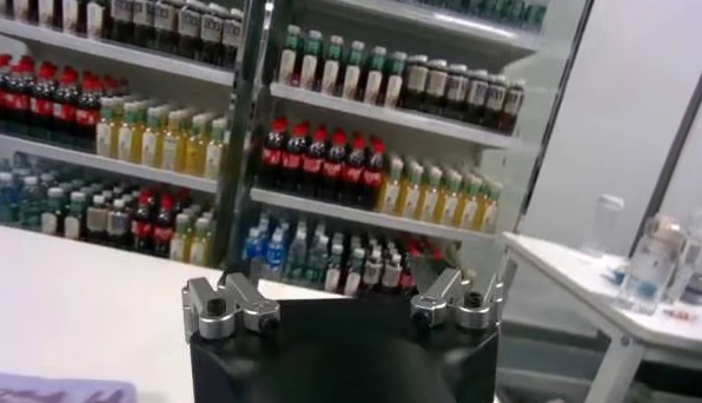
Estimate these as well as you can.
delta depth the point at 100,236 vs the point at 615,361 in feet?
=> Roughly 1.8 ft.
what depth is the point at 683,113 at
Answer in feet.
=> Roughly 6.4 ft.
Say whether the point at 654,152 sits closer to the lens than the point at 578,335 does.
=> Yes.
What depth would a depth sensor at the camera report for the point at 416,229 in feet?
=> Roughly 4.5 ft.
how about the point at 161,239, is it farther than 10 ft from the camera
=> No.
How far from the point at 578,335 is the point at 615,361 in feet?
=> Roughly 5.8 ft.
